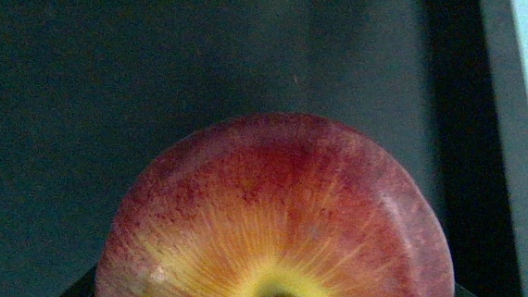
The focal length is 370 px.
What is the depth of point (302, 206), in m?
0.06
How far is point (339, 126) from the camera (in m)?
0.07
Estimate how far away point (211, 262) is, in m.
0.06
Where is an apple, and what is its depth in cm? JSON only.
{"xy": [275, 264], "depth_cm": 6.5}
